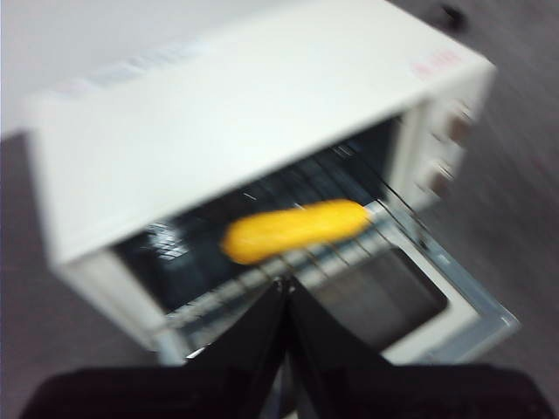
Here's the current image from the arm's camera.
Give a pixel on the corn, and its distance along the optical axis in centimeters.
(x=296, y=229), 34.9 cm
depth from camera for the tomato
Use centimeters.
This image doesn't seem to have a tomato in it.
